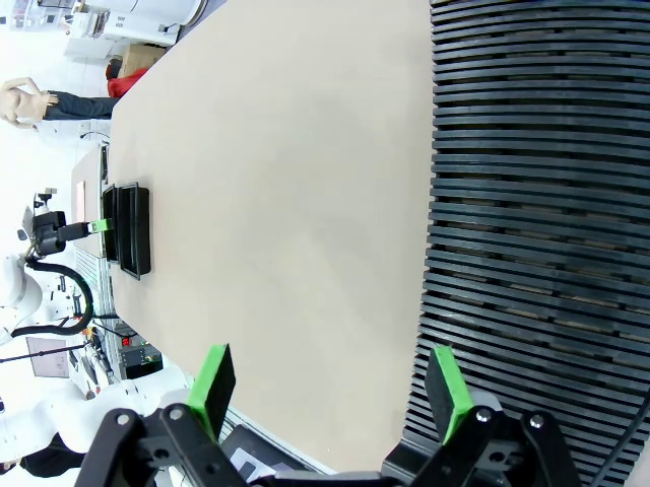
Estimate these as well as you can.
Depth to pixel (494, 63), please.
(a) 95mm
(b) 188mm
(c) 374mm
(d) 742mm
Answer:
b
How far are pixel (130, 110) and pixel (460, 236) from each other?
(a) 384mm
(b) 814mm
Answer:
b
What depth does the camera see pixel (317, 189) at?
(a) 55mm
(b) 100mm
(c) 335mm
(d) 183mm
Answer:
c
